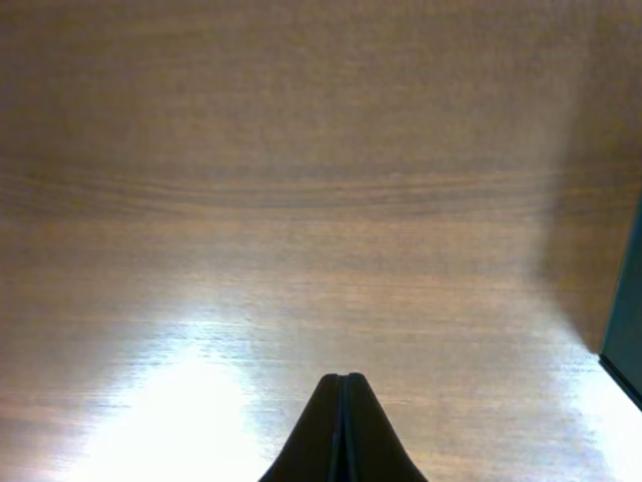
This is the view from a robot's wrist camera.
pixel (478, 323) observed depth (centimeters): 35.2
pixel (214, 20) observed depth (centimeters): 33.4
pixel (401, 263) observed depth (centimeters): 35.2
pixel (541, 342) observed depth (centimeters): 34.5
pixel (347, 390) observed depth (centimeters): 8.2
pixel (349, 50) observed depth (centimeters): 32.0
